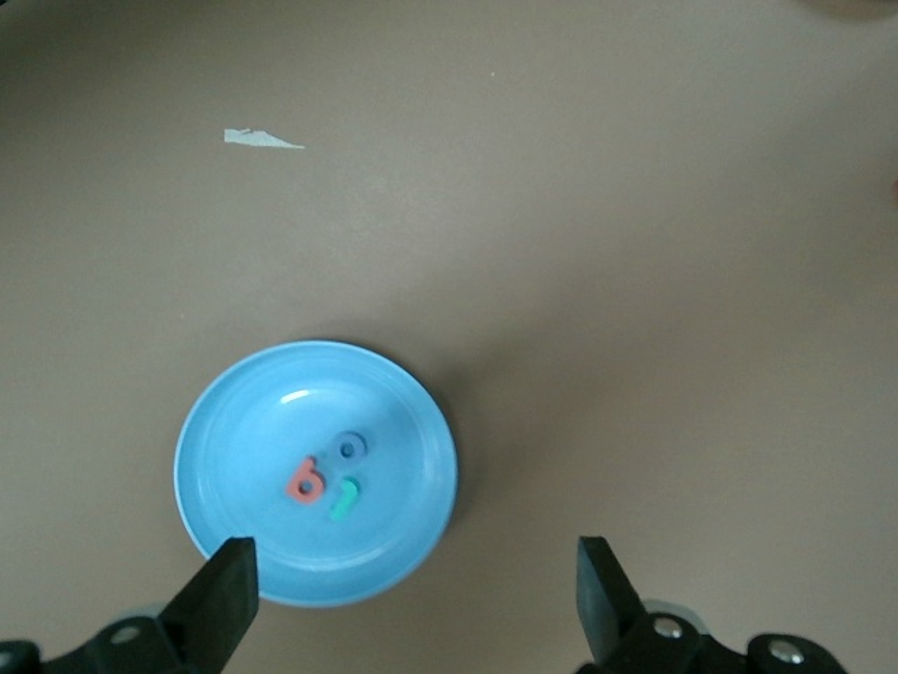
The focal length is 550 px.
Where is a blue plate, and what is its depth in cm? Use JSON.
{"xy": [316, 450], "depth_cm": 40.4}
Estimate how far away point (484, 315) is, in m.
0.410
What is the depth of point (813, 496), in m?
0.460
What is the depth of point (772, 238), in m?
0.427
